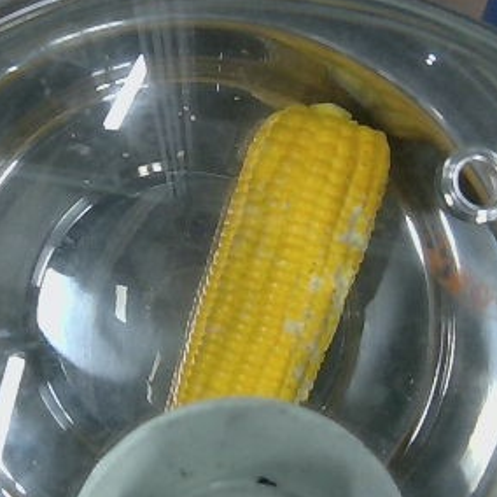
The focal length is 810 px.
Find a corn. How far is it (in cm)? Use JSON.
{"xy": [296, 224], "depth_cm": 26.9}
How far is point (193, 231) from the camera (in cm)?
28.3
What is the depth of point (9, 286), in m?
0.263
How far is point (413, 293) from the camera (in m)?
0.294
